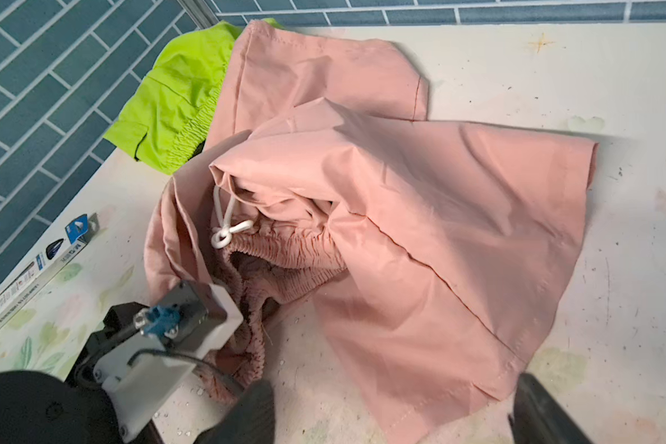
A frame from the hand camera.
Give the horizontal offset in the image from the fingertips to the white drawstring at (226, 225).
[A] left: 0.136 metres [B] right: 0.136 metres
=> A
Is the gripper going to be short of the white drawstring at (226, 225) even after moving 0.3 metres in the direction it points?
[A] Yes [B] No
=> B
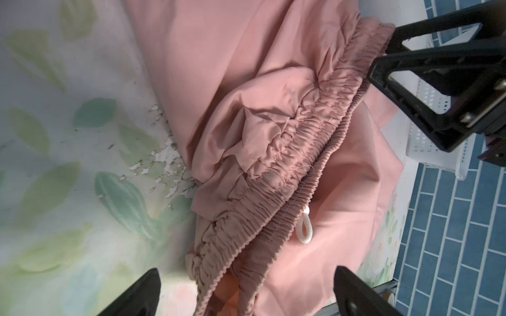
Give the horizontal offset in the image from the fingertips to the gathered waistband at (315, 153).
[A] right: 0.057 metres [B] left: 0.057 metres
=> A
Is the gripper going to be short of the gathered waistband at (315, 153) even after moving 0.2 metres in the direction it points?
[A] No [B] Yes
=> A
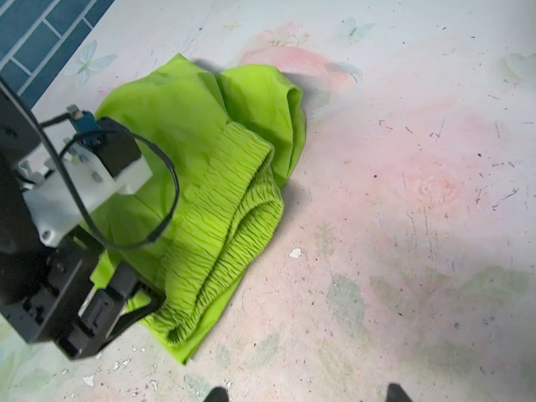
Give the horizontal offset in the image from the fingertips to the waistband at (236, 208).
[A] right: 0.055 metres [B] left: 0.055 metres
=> B
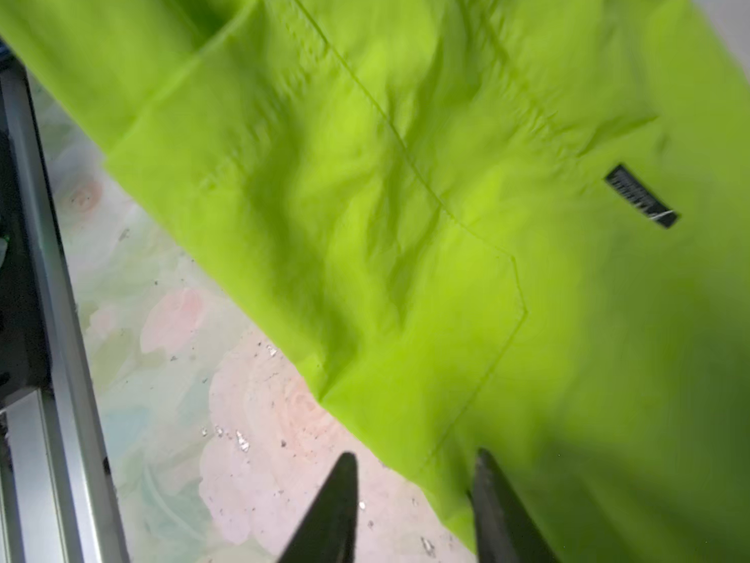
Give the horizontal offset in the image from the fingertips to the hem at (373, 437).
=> left: 0.015 metres
